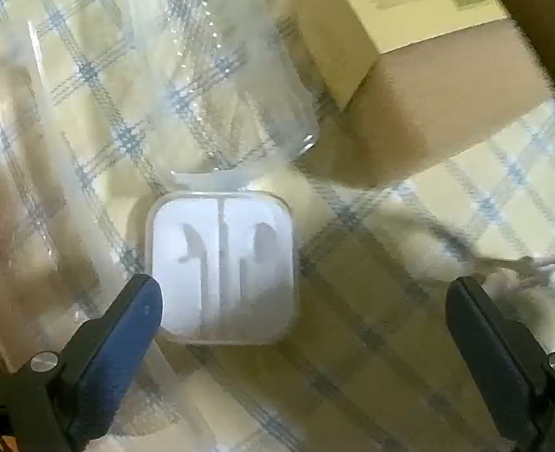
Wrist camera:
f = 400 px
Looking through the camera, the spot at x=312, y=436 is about 7.7 in away.
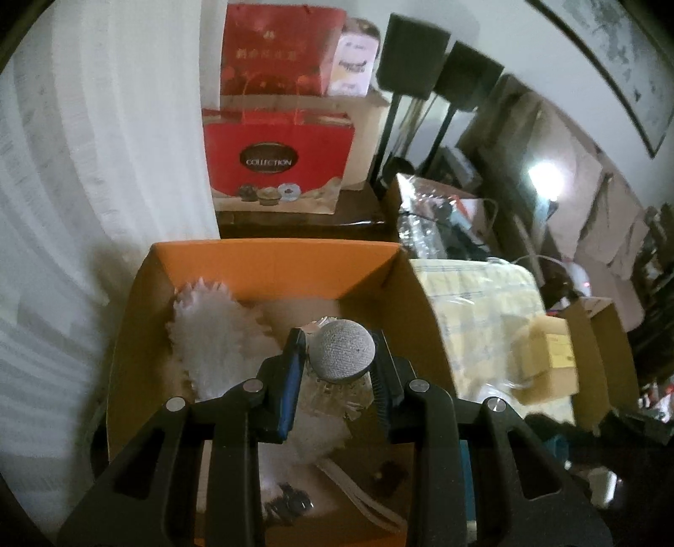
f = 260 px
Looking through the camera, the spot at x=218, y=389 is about 7.7 in away.
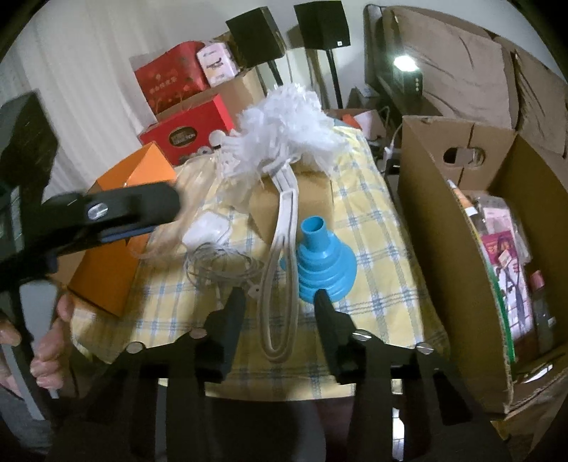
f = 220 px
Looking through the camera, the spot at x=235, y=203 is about 12.0 in away.
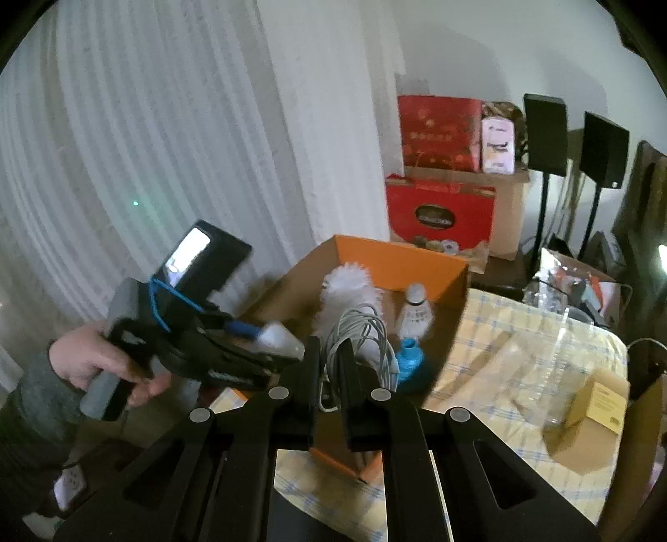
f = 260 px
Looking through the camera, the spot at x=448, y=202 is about 23.4 in away.
